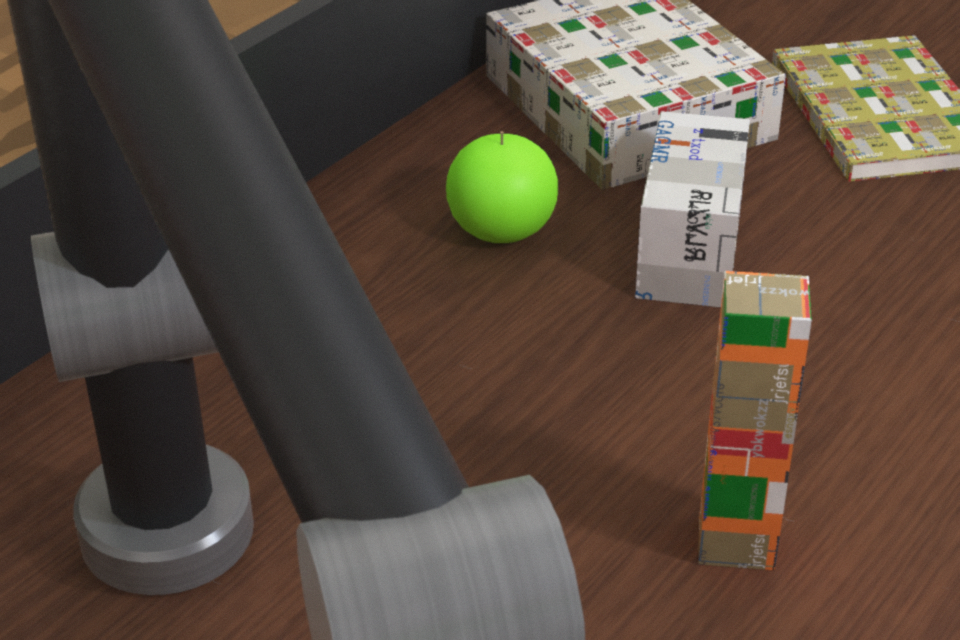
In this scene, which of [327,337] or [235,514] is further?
[235,514]

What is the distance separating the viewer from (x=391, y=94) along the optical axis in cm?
135.5

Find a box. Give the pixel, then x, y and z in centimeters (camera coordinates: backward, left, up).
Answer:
[691, 208], at (-112.7, -14.5, 7.7)

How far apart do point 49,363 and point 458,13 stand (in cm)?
48.0

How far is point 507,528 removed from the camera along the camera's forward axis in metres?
0.566

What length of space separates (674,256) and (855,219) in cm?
18.8

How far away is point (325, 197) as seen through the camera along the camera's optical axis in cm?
128.7

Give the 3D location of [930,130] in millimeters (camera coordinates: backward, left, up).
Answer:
(-1328, -364, 153)

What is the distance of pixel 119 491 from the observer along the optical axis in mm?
938

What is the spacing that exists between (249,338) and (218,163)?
0.238ft

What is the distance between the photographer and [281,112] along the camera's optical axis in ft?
4.089

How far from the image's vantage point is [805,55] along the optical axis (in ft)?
4.683

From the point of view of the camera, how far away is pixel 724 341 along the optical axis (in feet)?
2.849

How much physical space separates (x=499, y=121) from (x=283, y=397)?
807 millimetres

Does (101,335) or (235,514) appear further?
(235,514)

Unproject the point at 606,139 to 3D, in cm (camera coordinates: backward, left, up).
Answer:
(-126.3, -9.7, 13.9)

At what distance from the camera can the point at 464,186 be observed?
1194 millimetres

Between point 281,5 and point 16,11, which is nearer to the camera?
point 16,11
